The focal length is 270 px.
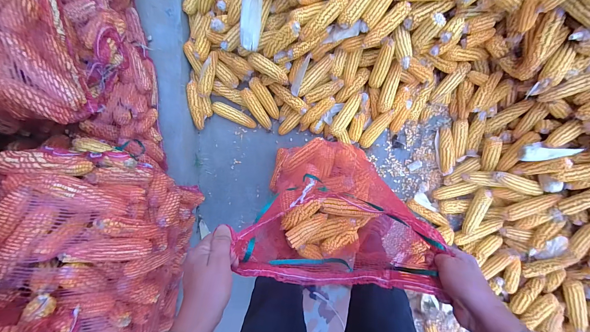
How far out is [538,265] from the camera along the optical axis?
880 mm

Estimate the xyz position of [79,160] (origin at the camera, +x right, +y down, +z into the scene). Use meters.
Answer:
(-0.418, -0.010, 0.515)

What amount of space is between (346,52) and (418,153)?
1.545 ft

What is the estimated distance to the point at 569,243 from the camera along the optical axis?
2.768 feet

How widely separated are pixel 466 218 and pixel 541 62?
0.54 m

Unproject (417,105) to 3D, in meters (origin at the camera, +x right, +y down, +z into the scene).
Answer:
(0.440, -0.216, 0.957)

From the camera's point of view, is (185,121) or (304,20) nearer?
(304,20)

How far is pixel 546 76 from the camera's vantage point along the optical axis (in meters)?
0.70

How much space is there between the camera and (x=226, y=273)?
1.010 ft

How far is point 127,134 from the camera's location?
2.620ft

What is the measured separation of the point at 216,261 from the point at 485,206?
967 millimetres

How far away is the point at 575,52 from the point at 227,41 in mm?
954

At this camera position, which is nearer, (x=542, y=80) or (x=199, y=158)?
(x=542, y=80)

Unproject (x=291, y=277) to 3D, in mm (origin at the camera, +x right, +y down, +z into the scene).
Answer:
(-7, 186, 442)

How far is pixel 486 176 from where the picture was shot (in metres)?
0.89

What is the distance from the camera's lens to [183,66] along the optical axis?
0.92 metres

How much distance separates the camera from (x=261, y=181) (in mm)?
1105

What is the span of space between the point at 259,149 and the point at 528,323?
1.12 meters

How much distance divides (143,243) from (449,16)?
39.44 inches

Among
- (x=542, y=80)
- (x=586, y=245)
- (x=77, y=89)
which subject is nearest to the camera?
(x=77, y=89)

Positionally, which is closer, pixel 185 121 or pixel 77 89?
pixel 77 89

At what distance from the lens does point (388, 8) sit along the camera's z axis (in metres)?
0.75

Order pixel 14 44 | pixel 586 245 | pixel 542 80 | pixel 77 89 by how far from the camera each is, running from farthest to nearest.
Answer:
pixel 586 245
pixel 542 80
pixel 77 89
pixel 14 44
